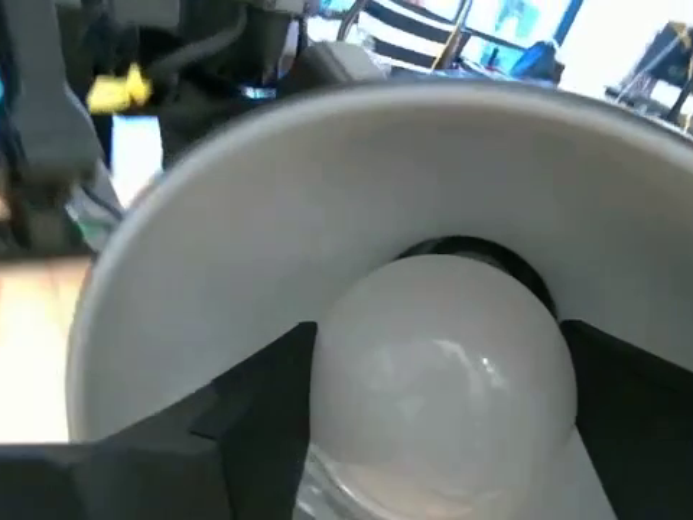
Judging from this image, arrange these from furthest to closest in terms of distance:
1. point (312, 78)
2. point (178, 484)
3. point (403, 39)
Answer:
point (403, 39) > point (312, 78) > point (178, 484)

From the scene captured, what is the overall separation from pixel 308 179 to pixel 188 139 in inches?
7.94

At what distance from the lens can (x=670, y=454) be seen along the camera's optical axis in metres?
0.062

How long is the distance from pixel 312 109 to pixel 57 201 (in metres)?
0.522

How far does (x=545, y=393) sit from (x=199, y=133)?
0.251m

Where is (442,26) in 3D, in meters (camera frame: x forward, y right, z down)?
(2.305, 0.487, -1.178)

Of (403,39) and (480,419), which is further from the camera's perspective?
(403,39)

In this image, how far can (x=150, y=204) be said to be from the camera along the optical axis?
98mm

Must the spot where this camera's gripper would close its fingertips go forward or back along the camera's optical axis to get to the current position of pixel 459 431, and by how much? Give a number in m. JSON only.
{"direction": "back", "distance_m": 0.024}

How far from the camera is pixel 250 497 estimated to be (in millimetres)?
69

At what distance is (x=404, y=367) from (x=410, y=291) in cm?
1.5

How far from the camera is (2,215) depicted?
53.9cm

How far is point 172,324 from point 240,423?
0.190 feet

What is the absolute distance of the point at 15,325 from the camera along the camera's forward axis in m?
0.461

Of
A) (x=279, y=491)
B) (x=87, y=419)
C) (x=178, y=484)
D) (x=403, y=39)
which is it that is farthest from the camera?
(x=403, y=39)

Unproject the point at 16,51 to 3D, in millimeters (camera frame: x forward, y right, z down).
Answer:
(429, -279, -178)

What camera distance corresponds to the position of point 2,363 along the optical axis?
428 millimetres

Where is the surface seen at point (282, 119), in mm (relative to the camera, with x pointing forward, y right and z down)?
(90, -12, -27)

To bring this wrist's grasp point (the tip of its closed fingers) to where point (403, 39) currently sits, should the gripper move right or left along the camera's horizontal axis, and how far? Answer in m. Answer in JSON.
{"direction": "right", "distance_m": 0.261}

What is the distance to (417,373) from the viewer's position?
85 mm

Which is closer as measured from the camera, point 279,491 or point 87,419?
point 279,491

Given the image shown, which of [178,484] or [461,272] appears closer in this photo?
[178,484]

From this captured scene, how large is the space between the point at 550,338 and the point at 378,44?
2402 mm

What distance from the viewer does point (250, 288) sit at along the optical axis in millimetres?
122

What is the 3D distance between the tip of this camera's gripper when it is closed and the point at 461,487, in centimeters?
3.3

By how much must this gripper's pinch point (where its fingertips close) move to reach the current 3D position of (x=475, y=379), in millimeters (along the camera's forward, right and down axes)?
(-25, 0, 3)

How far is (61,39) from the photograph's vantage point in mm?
446
